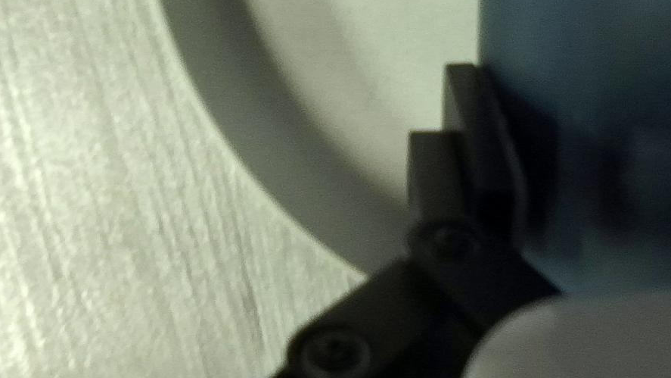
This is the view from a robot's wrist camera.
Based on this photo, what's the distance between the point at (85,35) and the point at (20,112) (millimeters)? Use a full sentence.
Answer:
The real-world distance between the point at (85,35) and the point at (20,112) is approximately 30 mm.
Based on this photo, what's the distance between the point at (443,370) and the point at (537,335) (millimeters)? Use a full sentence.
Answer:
The real-world distance between the point at (443,370) and the point at (537,335) is approximately 32 mm.
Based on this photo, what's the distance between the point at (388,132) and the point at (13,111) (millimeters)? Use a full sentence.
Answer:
The real-world distance between the point at (388,132) and the point at (13,111) is approximately 103 mm.
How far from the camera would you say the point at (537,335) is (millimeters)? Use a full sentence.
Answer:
Measured from the camera, the point at (537,335) is 83 mm away.
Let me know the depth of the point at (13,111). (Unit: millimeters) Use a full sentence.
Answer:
From the lens, the point at (13,111) is about 225 mm away.
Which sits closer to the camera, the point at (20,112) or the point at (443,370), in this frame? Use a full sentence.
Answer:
Between the point at (20,112) and the point at (443,370), the one closer to the camera is the point at (443,370).
